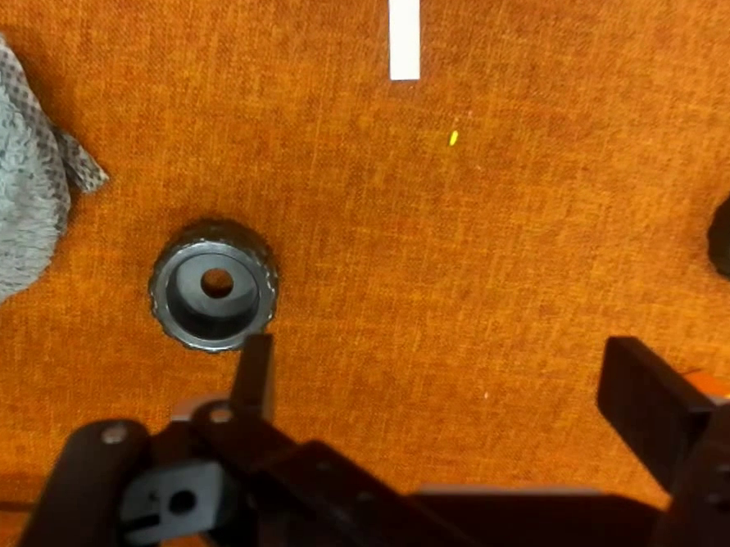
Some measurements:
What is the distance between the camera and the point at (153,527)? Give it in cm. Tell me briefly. The point at (153,527) sits about 11.0 cm away.
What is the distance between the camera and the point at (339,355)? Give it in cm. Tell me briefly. The point at (339,355) sits about 32.0 cm away.
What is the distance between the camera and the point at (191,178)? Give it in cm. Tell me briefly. The point at (191,178) sits about 28.4 cm away.
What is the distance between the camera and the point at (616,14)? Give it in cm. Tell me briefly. The point at (616,14) sits about 28.5 cm away.
